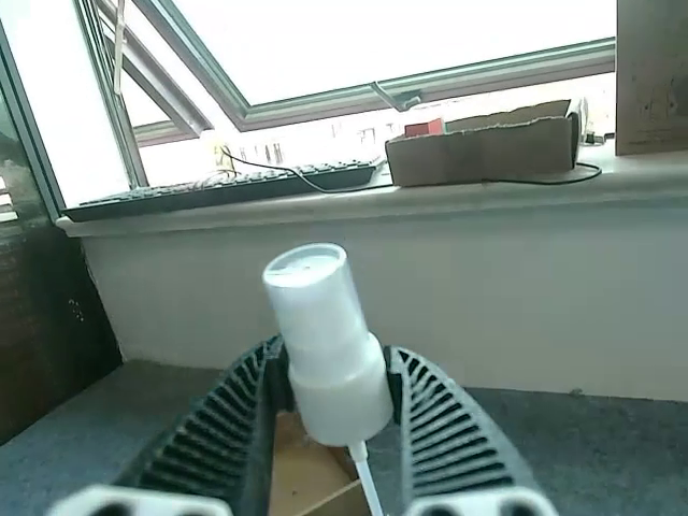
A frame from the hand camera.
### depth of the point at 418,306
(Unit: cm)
59.0 centimetres.

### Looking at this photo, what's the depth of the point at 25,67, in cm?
That's 72.2 centimetres.

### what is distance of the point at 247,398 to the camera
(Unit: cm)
The depth is 10.4 centimetres.

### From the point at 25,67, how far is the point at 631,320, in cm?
That's roughly 88.3 centimetres.

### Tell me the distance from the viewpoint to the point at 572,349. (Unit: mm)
Maybe 539 millimetres.

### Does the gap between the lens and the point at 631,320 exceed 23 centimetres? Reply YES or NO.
YES

